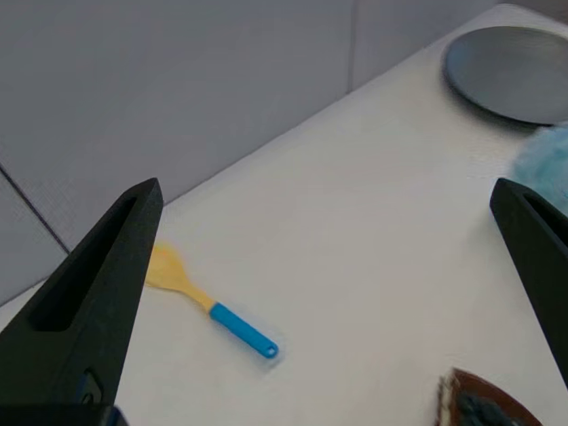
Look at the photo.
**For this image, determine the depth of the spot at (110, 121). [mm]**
395 mm

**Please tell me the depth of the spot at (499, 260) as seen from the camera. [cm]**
43.4 cm

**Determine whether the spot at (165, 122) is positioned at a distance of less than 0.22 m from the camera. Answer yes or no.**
No

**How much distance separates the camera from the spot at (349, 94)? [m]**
0.610 m

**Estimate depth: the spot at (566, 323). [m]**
0.086 m

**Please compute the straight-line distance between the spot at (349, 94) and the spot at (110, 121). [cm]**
33.8 cm

